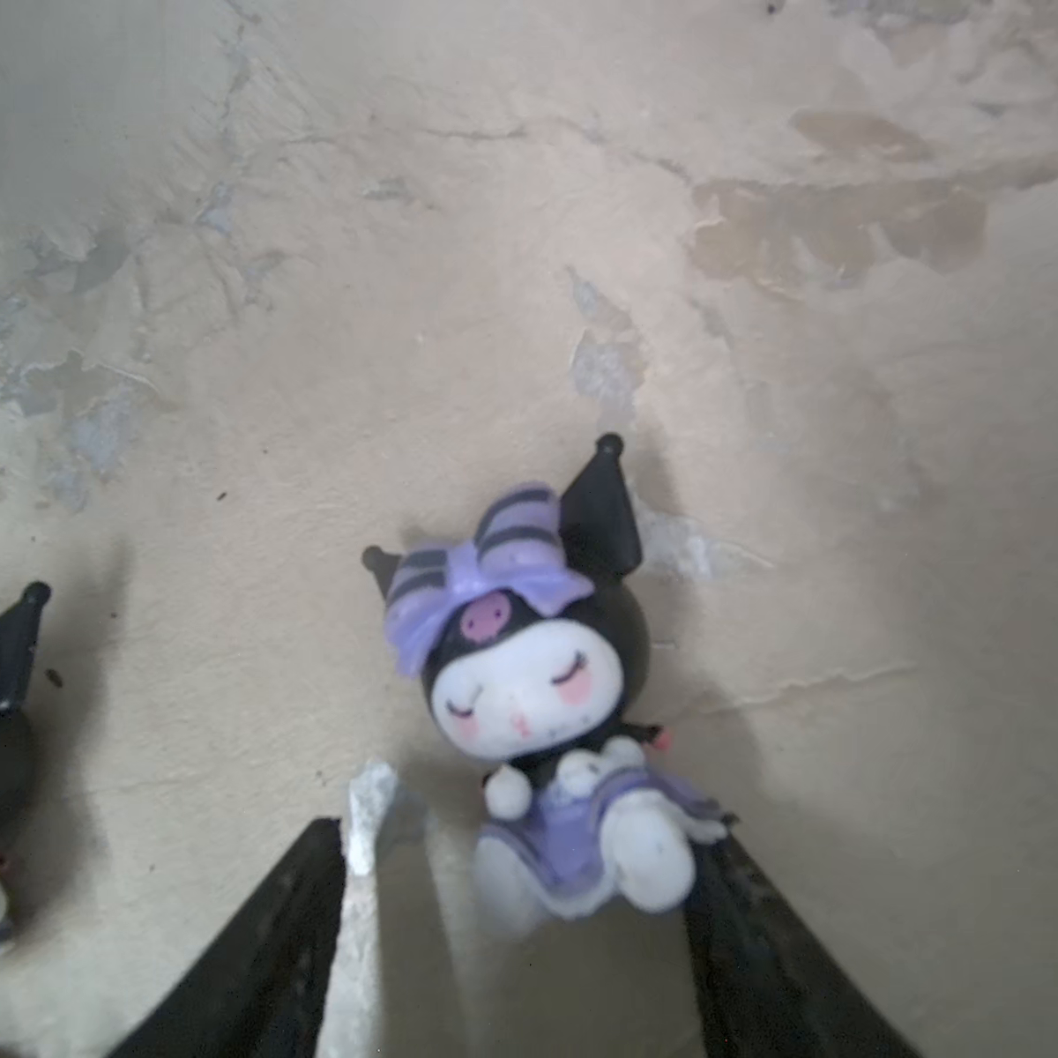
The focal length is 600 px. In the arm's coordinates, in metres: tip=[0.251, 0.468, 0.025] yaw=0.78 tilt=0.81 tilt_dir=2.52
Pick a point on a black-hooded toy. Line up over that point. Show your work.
Black-hooded toy: at (530, 678)
Going straight down, the gripper lands at: (506, 862)
Offset right in the image ≈ 0.007 m
Offset up in the image ≈ 0.024 m
Image right, in the arm's axes = (cos(yaw), sin(yaw)) = (cos(0.78), sin(0.78)) = (0.711, 0.703)
Image up, in the arm's axes = (-sin(yaw), cos(yaw)) = (-0.703, 0.711)
Move = offset right * image right + offset up * image up = 0.007 * (0.711, 0.703) + 0.024 * (-0.703, 0.711) = (-0.012, 0.022) m
New position = tip + move = (0.251, 0.468) + (-0.012, 0.022) = (0.239, 0.490) m
Length of the move = sqrt((-0.012)^2 + 0.022^2) = 0.025 m
Already lined up (within 0.02 m)? 0.025 >= 0.02, so no
